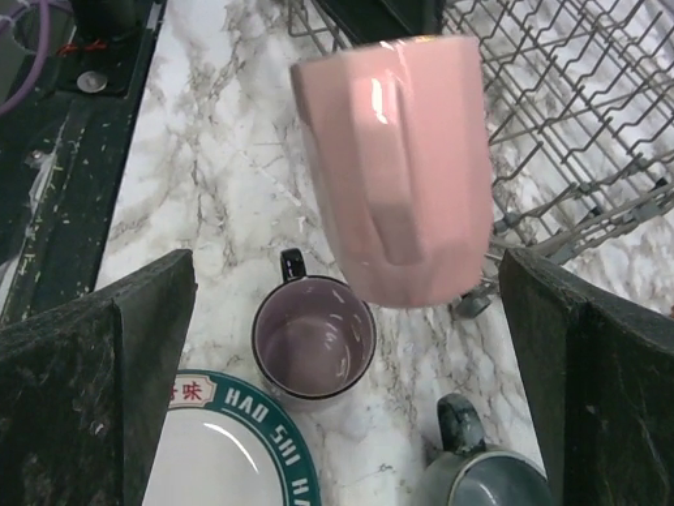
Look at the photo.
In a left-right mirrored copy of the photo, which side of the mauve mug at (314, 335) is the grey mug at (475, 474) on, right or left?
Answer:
left
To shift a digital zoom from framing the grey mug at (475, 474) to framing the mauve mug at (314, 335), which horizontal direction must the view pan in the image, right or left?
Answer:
left
